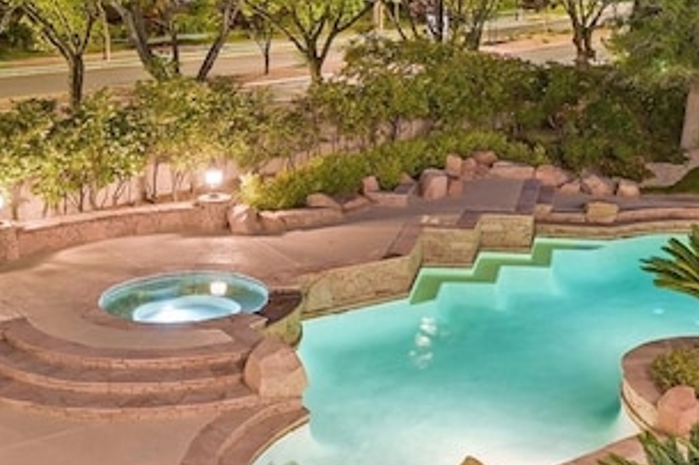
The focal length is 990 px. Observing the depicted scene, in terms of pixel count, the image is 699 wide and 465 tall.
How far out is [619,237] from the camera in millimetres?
16187

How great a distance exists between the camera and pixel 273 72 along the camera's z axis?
36.2 meters

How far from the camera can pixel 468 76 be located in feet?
65.8

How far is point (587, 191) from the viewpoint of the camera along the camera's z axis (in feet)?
58.4

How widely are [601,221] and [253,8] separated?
398 inches

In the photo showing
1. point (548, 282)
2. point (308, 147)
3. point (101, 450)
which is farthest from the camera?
point (308, 147)

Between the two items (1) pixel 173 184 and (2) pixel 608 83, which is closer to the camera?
(1) pixel 173 184

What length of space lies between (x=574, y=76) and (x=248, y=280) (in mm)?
10900

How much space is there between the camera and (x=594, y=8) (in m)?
25.2

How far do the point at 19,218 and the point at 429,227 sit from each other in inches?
238

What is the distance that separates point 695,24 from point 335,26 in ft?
30.0

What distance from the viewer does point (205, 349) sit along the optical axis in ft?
35.0

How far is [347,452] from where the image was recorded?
32.3 feet

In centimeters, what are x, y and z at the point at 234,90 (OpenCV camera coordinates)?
(-198, -249, 1731)

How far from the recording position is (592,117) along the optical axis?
19798 millimetres

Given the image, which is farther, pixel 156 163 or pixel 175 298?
pixel 156 163

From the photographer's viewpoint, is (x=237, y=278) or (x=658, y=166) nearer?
(x=237, y=278)

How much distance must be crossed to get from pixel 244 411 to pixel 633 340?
5.37 meters

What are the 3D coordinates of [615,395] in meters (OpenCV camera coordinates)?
(2.96, 1.81, 10.87)

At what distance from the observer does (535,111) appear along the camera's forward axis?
816 inches

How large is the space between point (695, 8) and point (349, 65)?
6.68 m

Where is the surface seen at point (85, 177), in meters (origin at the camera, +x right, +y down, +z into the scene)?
(-3.96, -0.85, 15.28)

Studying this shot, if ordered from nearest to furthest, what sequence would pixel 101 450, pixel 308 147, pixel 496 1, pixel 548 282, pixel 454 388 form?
pixel 101 450, pixel 454 388, pixel 548 282, pixel 308 147, pixel 496 1
